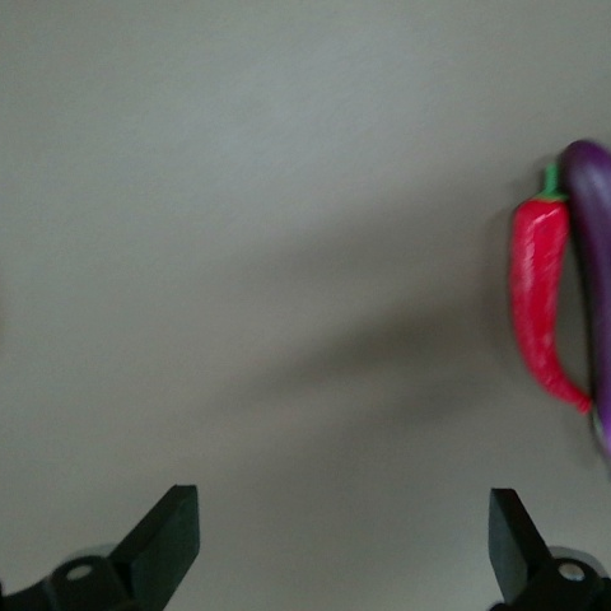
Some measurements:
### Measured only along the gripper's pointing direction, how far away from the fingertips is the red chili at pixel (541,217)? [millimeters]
136

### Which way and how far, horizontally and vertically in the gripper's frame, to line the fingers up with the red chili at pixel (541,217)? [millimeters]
107 right, 106 up

